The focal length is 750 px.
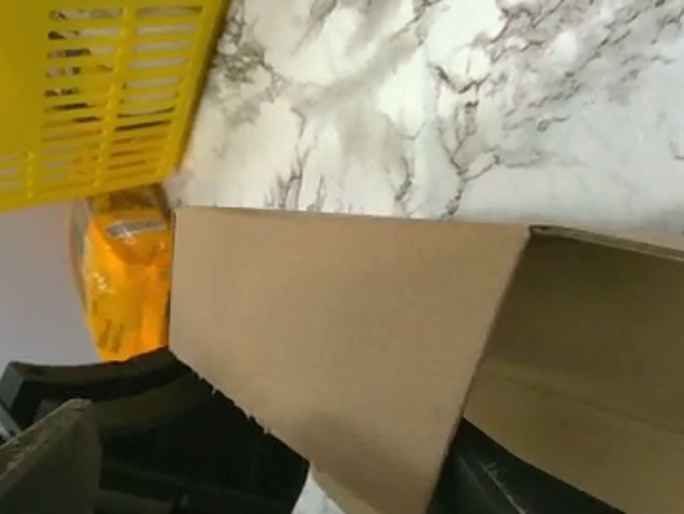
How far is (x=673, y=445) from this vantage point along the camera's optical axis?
8.03 inches

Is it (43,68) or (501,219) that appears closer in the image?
(501,219)

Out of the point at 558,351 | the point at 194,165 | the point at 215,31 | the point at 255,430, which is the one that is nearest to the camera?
the point at 558,351

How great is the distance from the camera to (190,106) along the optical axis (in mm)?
541

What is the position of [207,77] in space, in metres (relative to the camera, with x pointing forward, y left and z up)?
(0.525, 0.093, 0.123)

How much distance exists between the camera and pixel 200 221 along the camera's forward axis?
0.238 metres

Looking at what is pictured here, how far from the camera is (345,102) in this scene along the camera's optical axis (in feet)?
1.179

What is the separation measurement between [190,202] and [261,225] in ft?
1.338

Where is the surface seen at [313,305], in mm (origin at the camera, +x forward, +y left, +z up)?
(165, 7, -11)

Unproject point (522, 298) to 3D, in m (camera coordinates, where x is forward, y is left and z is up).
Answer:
(0.245, -0.057, -0.014)

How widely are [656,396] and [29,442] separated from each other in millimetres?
164

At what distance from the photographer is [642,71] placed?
0.706ft

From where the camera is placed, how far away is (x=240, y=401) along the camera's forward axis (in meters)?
0.198

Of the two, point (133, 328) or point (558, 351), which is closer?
point (558, 351)

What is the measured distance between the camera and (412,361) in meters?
0.131

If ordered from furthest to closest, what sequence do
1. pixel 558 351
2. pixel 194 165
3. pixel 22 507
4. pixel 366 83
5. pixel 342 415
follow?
pixel 194 165 > pixel 366 83 > pixel 558 351 > pixel 342 415 > pixel 22 507

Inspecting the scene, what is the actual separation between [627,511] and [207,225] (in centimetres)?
14.8

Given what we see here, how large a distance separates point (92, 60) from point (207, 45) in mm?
75

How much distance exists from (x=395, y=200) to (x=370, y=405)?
0.195m

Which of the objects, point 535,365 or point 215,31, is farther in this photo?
point 215,31

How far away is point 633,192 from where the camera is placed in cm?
22.1

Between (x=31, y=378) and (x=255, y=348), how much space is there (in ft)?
0.316

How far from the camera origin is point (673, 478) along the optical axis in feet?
0.666
